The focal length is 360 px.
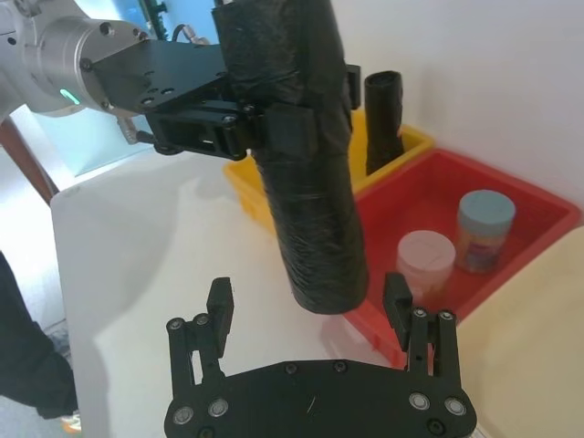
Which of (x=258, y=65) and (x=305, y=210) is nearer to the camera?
(x=258, y=65)

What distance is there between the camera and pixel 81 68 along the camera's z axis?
202 millimetres

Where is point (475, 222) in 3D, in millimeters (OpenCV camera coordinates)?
(175, 3, 343)

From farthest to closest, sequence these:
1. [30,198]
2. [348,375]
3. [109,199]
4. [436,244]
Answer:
[30,198]
[109,199]
[436,244]
[348,375]

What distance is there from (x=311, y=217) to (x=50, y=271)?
5.577 feet

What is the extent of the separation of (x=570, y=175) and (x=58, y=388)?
1.193m

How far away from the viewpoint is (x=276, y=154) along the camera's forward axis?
0.154 metres

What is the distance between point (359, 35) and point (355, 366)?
50.7cm

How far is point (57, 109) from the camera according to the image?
0.873 ft

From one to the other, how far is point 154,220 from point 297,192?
43.7cm

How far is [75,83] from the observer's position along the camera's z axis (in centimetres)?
21.1

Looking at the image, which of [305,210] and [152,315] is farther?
[152,315]

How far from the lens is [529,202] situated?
381mm

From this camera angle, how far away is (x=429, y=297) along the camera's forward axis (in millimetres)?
332

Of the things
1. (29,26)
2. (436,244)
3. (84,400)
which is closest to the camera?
(29,26)

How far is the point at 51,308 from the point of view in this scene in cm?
135.4

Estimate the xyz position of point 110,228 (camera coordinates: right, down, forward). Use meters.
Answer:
(-0.281, 0.015, 0.548)

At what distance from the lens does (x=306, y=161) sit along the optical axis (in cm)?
15.2

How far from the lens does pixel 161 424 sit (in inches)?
13.13

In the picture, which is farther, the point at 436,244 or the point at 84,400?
the point at 84,400

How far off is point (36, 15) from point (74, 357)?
0.347 meters

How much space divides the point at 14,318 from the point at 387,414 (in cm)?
109.0

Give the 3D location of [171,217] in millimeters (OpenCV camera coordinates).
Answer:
(-186, -2, 543)
